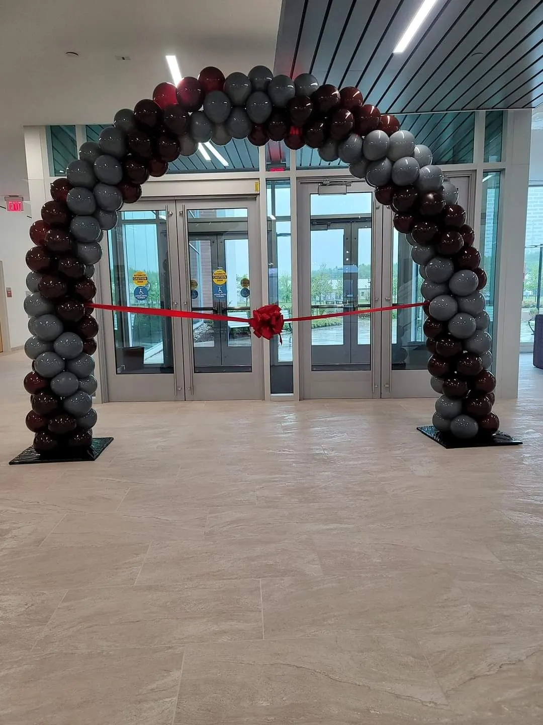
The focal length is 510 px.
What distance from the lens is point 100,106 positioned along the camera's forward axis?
17.5ft

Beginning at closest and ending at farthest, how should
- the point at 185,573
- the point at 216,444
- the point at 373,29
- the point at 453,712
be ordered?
1. the point at 453,712
2. the point at 185,573
3. the point at 373,29
4. the point at 216,444

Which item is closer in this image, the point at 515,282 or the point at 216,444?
the point at 216,444

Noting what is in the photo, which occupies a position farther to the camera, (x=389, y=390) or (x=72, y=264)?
(x=389, y=390)

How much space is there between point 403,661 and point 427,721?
0.27 meters

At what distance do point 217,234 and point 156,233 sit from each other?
772 mm

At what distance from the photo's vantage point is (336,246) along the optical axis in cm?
630

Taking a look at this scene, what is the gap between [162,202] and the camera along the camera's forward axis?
246 inches

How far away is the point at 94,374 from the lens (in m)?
6.37

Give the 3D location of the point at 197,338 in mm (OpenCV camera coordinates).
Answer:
(-945, -311, 6480)

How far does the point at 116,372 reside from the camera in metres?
6.50

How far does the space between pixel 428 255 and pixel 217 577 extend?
3.05 m

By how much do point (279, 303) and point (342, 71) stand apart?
2686 mm

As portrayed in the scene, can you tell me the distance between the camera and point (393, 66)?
4230 mm

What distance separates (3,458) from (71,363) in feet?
3.45

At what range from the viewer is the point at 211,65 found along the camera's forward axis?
4.58 meters

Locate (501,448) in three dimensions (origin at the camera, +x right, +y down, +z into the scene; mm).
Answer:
(1951, 729, 4324)

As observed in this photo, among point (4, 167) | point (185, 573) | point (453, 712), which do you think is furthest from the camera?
point (4, 167)

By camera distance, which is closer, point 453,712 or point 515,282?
point 453,712

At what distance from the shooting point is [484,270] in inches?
244

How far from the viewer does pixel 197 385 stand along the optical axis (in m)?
6.52

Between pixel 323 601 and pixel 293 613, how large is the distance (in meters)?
0.16

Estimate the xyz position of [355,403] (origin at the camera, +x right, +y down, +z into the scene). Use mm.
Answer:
(1014, 490, 6164)
